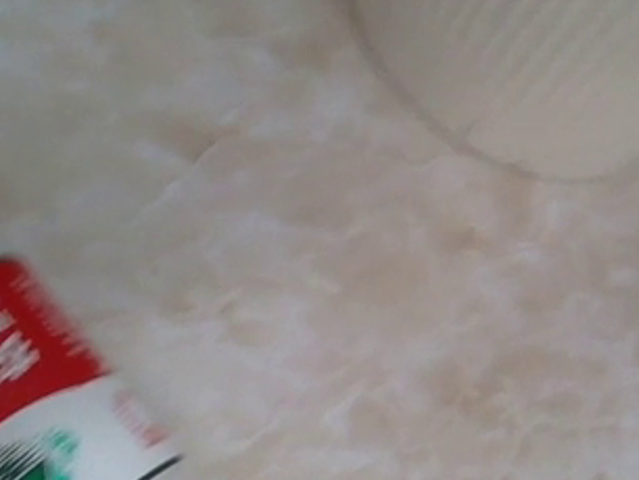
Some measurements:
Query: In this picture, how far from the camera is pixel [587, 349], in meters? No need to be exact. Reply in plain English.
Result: From the lens, pixel [587, 349] is about 0.41 meters away.
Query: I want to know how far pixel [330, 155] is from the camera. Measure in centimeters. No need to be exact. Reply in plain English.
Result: The camera sees pixel [330, 155] at a depth of 42 centimeters.
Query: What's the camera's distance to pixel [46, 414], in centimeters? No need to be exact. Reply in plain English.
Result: The range from the camera to pixel [46, 414] is 26 centimeters.
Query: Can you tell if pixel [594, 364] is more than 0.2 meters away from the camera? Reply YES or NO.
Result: YES
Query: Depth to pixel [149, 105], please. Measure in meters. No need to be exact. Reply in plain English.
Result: The depth of pixel [149, 105] is 0.40 meters.
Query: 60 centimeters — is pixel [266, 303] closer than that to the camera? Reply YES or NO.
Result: YES
